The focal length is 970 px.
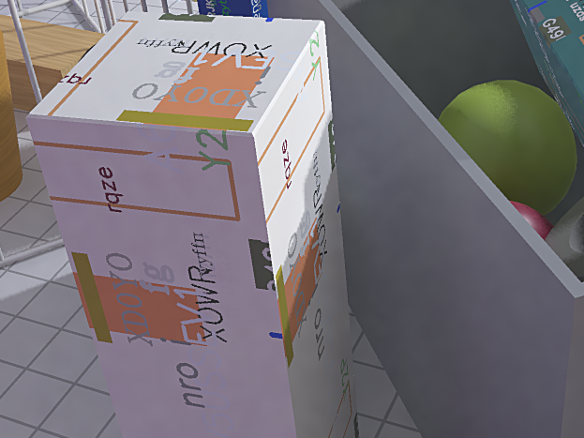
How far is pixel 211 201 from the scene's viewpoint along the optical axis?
0.913ft

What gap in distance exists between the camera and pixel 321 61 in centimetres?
31.3

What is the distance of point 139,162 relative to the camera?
0.911ft

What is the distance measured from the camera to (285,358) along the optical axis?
1.017 ft

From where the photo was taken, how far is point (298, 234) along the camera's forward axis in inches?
12.17

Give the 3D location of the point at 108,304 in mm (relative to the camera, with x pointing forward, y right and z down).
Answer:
(320, -61, 28)

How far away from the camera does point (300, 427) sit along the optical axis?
0.336 metres

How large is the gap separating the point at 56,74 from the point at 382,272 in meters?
0.339

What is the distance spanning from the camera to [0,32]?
0.589 meters

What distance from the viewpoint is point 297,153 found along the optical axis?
299 millimetres

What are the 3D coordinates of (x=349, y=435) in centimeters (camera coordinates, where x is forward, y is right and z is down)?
(41.3, 2.4, 9.2)

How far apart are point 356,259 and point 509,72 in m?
0.183

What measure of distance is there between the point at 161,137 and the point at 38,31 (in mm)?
487

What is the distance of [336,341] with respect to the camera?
1.223ft

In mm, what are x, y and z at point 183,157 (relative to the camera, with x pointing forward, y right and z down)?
(271, -31, -17)

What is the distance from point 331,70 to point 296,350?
14.8cm

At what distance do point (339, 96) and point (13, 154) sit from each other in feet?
0.913
